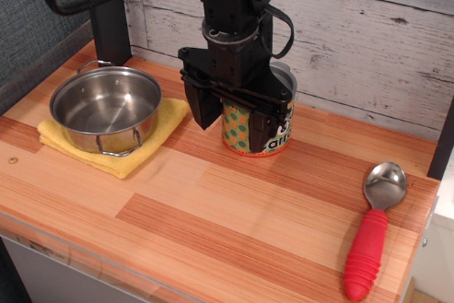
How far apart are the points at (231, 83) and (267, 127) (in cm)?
4.3
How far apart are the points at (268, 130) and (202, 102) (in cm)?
6.6
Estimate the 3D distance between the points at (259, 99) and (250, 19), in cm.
6.9
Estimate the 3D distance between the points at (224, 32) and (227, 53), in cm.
1.7
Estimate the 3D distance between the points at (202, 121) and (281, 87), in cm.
8.8
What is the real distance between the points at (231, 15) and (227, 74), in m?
0.053
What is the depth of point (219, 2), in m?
0.365
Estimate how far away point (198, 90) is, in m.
0.446
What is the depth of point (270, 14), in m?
0.402
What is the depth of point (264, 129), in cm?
42.5
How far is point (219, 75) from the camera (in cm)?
41.9
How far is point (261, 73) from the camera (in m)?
0.423
